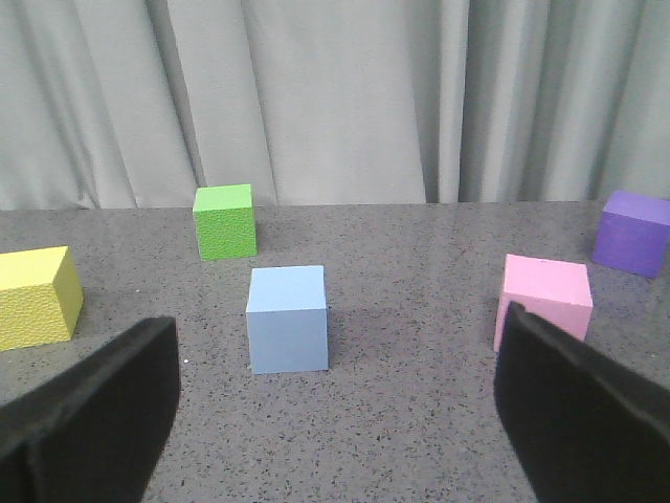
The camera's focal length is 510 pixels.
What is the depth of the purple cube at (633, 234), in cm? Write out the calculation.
Physical size ≈ 7.8 cm
Edges: (625, 270), (642, 196)
Size in pixels = √((642 − 625)² + (270 − 196)²) = 76 px
Distance = focal length × physical size ÷ size in pixels = 510 × 7.8 ÷ 76 = 52.3 cm
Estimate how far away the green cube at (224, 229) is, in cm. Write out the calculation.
Physical size ≈ 7.9 cm
Edges: (220, 186), (227, 256)
Size in pixels = √((227 − 220)² + (256 − 186)²) = 70 px
Distance = focal length × physical size ÷ size in pixels = 510 × 7.9 ÷ 70 = 57.6 cm
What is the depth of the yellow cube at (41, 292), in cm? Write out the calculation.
Physical size ≈ 8.2 cm
Edges: (41, 249), (41, 344)
Size in pixels = 344 − 249 = 95 px
Distance = focal length × physical size ÷ size in pixels = 510 × 8.2 ÷ 95 = 44.0 cm
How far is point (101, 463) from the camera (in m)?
0.074
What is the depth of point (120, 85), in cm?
60.4
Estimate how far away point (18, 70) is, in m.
0.603
